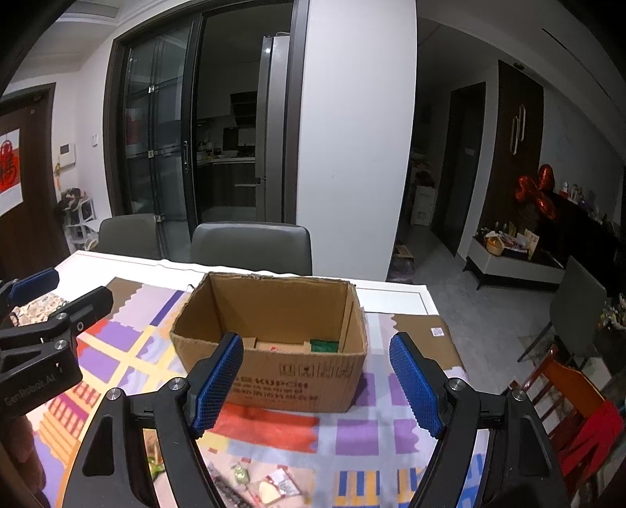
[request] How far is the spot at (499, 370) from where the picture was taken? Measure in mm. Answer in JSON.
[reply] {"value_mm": 1149}
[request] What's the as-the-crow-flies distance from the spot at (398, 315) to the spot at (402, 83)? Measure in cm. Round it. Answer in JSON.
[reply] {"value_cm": 119}
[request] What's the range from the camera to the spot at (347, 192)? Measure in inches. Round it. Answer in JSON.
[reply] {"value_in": 51}
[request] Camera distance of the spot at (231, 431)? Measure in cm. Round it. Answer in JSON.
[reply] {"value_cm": 28}
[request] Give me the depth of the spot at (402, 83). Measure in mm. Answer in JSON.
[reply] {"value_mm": 933}
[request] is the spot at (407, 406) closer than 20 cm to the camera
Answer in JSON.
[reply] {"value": false}
